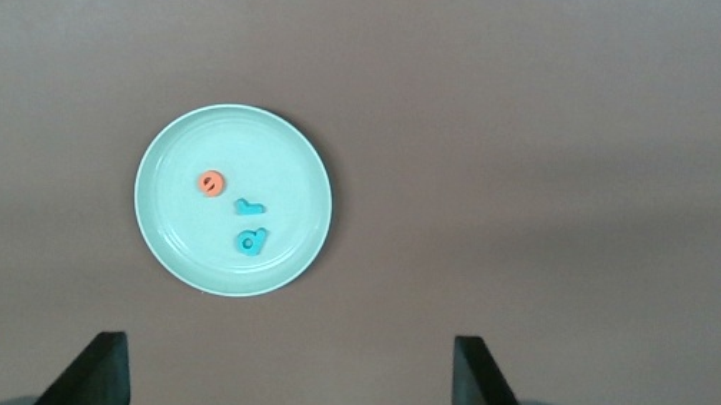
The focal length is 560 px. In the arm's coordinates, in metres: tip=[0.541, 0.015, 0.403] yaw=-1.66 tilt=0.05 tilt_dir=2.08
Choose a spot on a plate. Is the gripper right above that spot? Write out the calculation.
Plate: at (238, 238)
Spot straight below the gripper: (335, 147)
Gap right in the picture ≈ -0.102 m
Gap up in the picture ≈ -0.093 m
Picture right, in the arm's axes = (cos(yaw), sin(yaw)) = (cos(-1.66), sin(-1.66)) = (-0.089, -0.996)
Picture up, in the arm's axes = (-sin(yaw), cos(yaw)) = (0.996, -0.089)
Move = gap right * picture right + gap up * picture up = -0.102 * (-0.089, -0.996) + (-0.093) * (0.996, -0.089) = (-0.084, 0.110) m
Target = tip + move = (0.541, 0.015) + (-0.084, 0.110) = (0.457, 0.125) m
Distance to move = sqrt((-0.084)^2 + 0.110^2) = 0.138 m
Lined up (within 0.02 m)? 0.138 >= 0.02, so no
